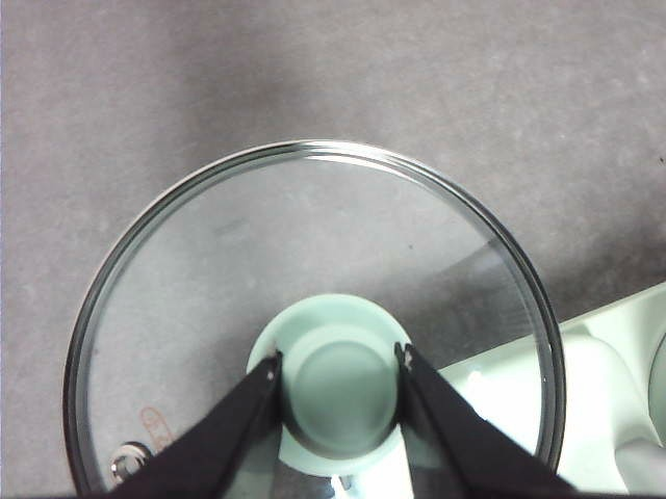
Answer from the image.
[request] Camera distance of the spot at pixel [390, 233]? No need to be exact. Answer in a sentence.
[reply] Seen from the camera, the spot at pixel [390, 233] lies at a depth of 350 millimetres.
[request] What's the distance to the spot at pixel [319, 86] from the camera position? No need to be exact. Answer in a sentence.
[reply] The spot at pixel [319, 86] has a depth from the camera of 377 millimetres.
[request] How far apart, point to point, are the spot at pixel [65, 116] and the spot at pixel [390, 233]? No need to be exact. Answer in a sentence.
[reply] distance from the spot at pixel [65, 116] to the spot at pixel [390, 233] is roughly 257 millimetres
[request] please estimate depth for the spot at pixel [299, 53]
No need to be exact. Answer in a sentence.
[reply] From the look of it, the spot at pixel [299, 53] is 381 millimetres from the camera.
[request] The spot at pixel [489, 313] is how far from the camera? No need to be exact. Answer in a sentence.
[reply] The spot at pixel [489, 313] lies at roughly 338 millimetres from the camera.
